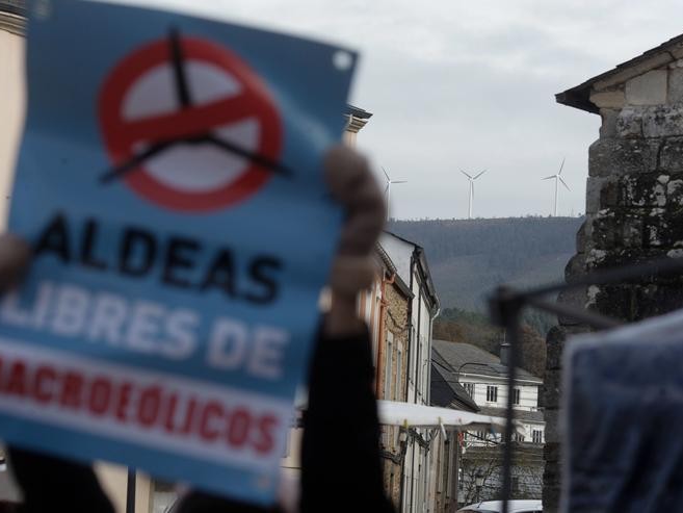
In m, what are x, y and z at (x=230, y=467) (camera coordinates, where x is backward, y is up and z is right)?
(-2.51, -0.33, -0.18)

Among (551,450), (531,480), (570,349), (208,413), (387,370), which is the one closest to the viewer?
(208,413)

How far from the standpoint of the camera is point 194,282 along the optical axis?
2603 mm

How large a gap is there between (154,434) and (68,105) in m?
0.59

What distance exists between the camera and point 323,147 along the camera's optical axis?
8.47ft

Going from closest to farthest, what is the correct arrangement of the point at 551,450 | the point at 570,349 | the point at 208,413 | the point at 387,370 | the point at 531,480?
the point at 208,413
the point at 570,349
the point at 551,450
the point at 387,370
the point at 531,480

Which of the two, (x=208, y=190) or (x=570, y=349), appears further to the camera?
(x=570, y=349)

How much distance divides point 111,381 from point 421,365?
156 ft

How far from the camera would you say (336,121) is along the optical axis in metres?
2.59

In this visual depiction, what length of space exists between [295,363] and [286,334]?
50mm

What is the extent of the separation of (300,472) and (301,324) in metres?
0.29

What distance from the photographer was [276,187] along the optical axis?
261cm

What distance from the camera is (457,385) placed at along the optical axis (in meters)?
68.1

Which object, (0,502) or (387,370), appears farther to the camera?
(387,370)

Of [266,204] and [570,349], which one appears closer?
[266,204]

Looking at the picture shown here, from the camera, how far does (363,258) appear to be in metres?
2.53

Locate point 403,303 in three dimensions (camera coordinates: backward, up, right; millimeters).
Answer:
(-40454, -1194, 1592)

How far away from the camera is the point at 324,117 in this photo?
2.59 meters

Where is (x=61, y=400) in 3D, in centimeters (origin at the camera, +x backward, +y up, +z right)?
(-260, -24, -46)

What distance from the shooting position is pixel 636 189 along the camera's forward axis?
35.8 feet

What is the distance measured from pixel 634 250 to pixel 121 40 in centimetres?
856

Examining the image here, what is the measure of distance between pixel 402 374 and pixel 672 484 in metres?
38.0

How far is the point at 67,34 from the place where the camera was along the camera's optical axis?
2.73 metres
